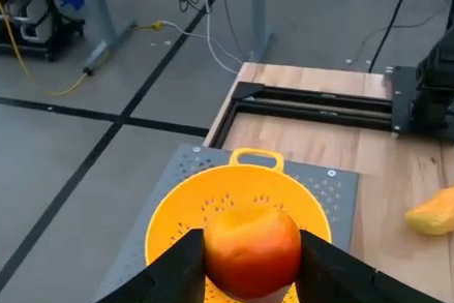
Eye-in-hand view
(1) width of the small orange-red fruit, in cm?
Solution: 2.6 cm
(2) What is the depth value of the small orange-red fruit, in cm?
Solution: 8.6 cm
